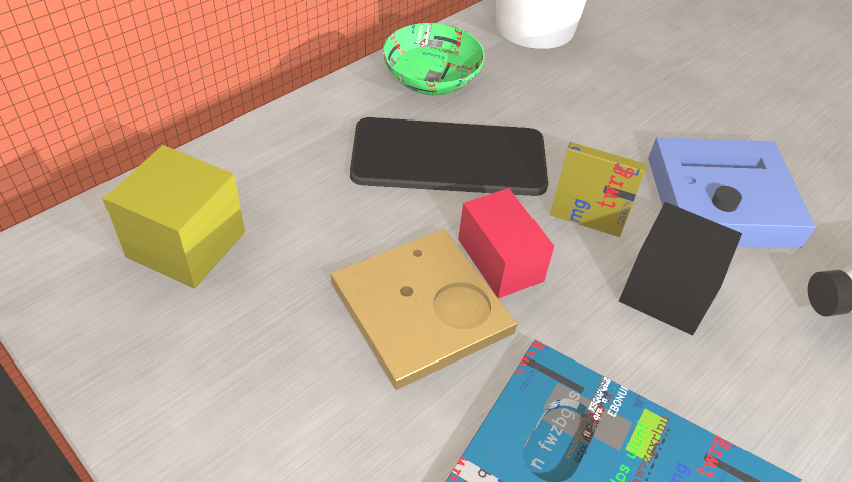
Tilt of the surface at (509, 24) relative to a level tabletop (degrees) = 84
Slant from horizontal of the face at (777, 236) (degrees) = 90
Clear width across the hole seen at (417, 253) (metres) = 0.006
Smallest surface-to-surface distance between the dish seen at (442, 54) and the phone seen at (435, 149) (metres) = 0.032
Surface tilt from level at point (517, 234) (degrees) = 0
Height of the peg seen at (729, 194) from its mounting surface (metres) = 0.008
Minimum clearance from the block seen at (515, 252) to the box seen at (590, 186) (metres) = 0.037
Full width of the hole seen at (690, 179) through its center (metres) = 0.009
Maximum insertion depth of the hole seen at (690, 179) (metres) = 0.003
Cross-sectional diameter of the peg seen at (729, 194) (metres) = 0.019
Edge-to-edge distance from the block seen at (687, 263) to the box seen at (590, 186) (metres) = 0.020
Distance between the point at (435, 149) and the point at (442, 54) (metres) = 0.133
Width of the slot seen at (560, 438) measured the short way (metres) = 0.031
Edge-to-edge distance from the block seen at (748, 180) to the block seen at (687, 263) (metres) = 0.020
